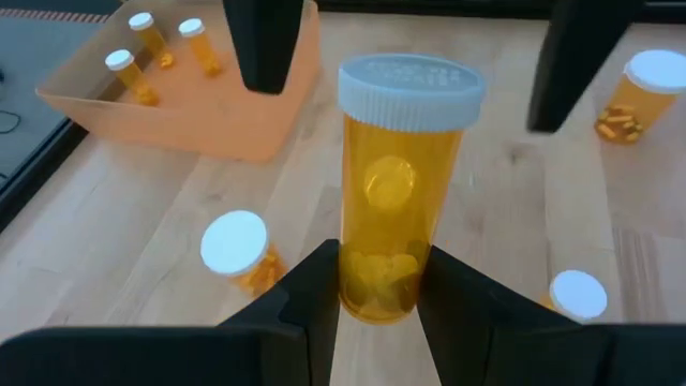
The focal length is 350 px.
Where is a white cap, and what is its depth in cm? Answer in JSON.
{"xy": [411, 92], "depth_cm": 5.3}
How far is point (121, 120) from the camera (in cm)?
34.0
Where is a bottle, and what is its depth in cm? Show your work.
Position in the image: (239, 255)
Edges: (222, 275), (266, 231)
Size in pixels = √((266 - 222)² + (275 - 231)²) = 62 px
Real size ≈ 3.8 cm
Depth = focal length × real size / size in pixels = 350 × 3.8 / 62 = 21.5 cm
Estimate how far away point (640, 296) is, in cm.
23.7
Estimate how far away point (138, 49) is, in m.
0.442
